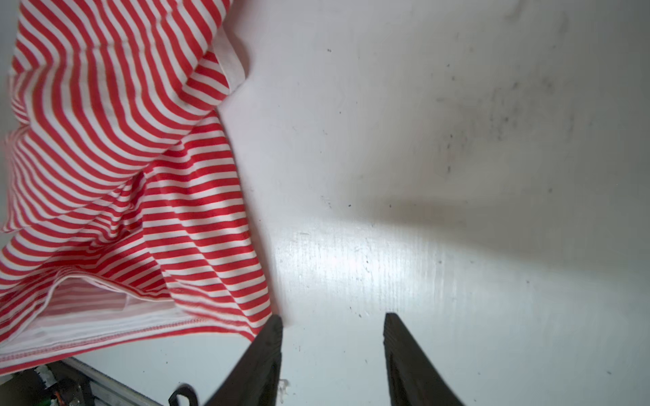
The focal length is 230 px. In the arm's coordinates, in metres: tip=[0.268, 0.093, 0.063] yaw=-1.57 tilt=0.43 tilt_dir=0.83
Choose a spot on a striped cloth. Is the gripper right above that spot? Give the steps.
Striped cloth: pixel (129, 258)
Spot straight below the gripper: (357, 265)
Error right in the image: about -0.203 m
Error up in the image: about -0.019 m, after correcting for the viewing angle (in raw pixels, the point is above the landing spot)
Image right, in the arm's axes = (cos(yaw), sin(yaw)) = (cos(-1.57), sin(-1.57)) = (0.001, -1.000)
Image up, in the arm's axes = (-sin(yaw), cos(yaw)) = (1.000, 0.001)
Move = error right * image right + error up * image up = -0.203 * (0.001, -1.000) + (-0.019) * (1.000, 0.001) = (-0.019, 0.203) m
Target = tip + move = (0.268, 0.093) + (-0.019, 0.203) = (0.249, 0.296) m
Length of the move = sqrt((-0.019)^2 + 0.203^2) = 0.204 m
Lined up (within 0.02 m)? 0.204 >= 0.02, so no
